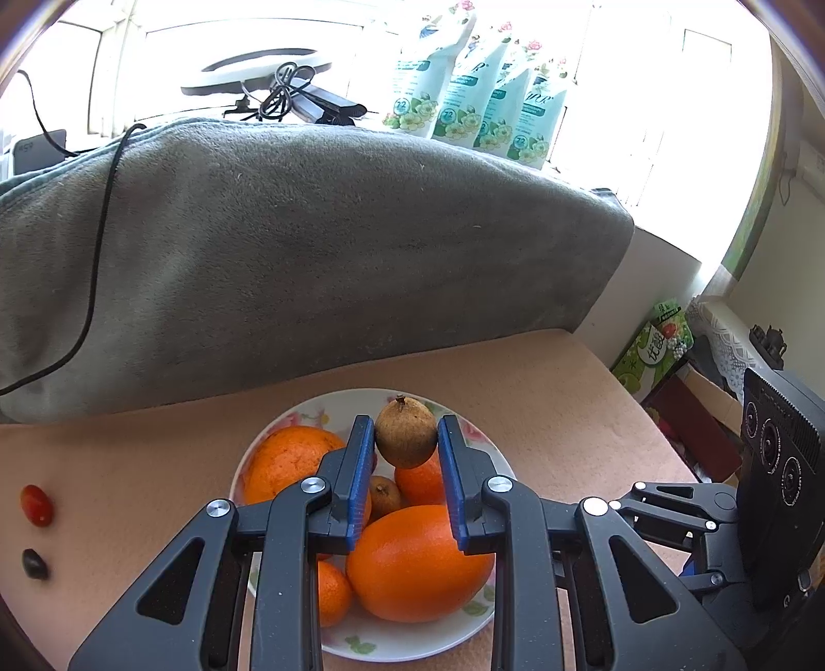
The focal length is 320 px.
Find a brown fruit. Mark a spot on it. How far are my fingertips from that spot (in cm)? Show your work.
Where the fingertips would meet: pixel (406, 425), depth ≈ 13.1 cm
Brown fruit: pixel (405, 425), depth ≈ 11.6 cm
Forward = object depth − fingertip depth = 11.6 − 13.1 = -1.5 cm
Right of the fingertips ≈ 0.0 cm
Down from the fingertips ≈ -0.4 cm
Straight-line distance = √(forward² + right² + down²) = √((-1.5)² + 0.0² + (-0.4)²) = 1.6 cm
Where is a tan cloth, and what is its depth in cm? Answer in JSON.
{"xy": [560, 422], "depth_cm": 27.5}
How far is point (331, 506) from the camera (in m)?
0.08
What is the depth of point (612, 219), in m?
0.28
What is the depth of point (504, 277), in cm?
26.7
